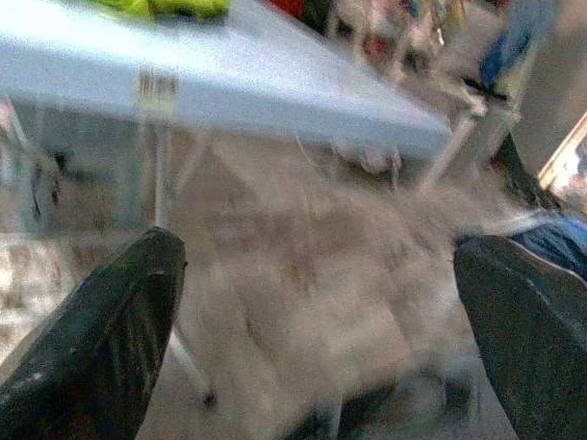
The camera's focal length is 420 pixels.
- The point at (102, 340) — depth in m? A rough figure will do. Digits only.
= 0.06
- Which has the larger distance to the camera, the point at (15, 247) or the point at (133, 66)?
= point at (15, 247)
- Is the point at (580, 288) at less than 0.03 m from the camera?
= no
- Work out how far the point at (18, 326) is from the camera's viewpoint. Use m. A rough figure will do. Digits only.
= 0.88
- Estimate depth: the point at (98, 332). Use m. A rough figure will do. Digits only.
= 0.06
